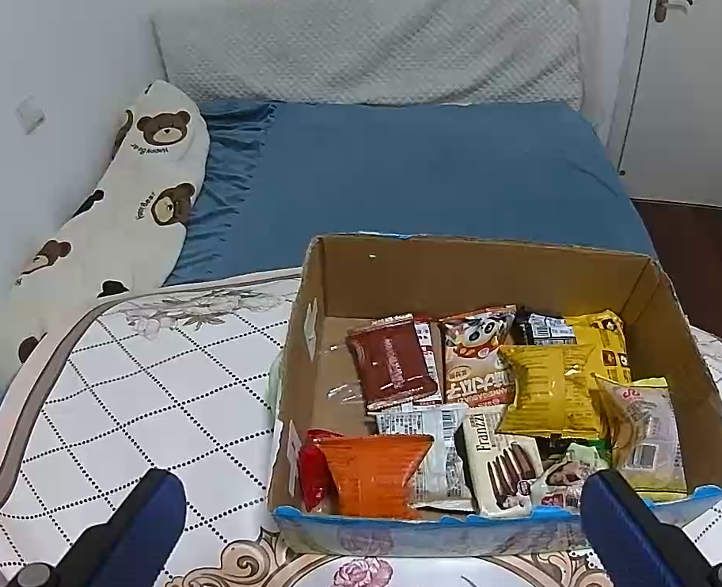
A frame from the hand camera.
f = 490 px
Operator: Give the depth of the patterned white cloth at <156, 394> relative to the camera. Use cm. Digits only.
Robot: 41.6
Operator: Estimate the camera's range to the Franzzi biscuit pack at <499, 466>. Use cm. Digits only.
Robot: 34.9
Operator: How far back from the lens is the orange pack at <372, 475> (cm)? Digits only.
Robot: 31.1
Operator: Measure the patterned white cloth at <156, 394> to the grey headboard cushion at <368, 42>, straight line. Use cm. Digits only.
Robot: 136.5
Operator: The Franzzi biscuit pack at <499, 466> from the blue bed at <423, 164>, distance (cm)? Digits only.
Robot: 103.4
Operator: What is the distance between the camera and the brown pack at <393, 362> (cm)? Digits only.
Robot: 42.3
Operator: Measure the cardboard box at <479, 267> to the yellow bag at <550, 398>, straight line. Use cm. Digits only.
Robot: 13.8
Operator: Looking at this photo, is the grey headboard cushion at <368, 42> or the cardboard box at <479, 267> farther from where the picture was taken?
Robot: grey headboard cushion
